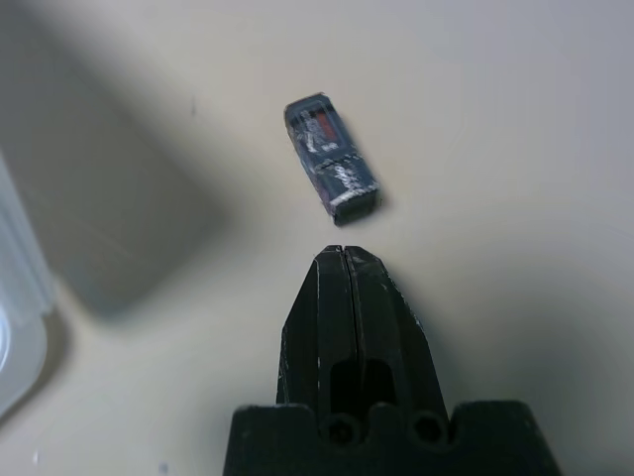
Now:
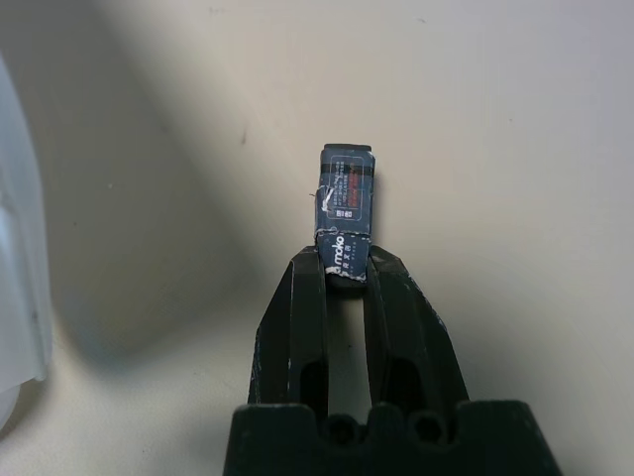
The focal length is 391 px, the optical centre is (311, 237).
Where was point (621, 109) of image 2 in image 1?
out of view
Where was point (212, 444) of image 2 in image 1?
[236, 326]
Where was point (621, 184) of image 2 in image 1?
[546, 57]
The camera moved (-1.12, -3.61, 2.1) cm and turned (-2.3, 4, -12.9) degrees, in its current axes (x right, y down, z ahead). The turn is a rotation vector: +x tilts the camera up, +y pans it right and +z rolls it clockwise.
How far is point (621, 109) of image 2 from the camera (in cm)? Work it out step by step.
In image 1: out of view, so can't triangulate
Depth ≈ 14.0 cm
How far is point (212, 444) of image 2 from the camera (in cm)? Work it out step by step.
In image 1: (236, 326)
Lens distortion: small
Corrected for the turn = (236, 326) rotated by (2.3, -4, 12.9) degrees = (192, 289)
Shift in y = 289 - 444 = -155 px
Pixels from centre = 289 - 237 = 52 px
Depth = (focal length × move down - pixels from centre × move ahead) / shift = (391 × (-3.61) - 52 × 2.1) / (-155) = (-1411.51 - 109.2) / (-155) = -1520.71 / (-155) = 9.8 cm
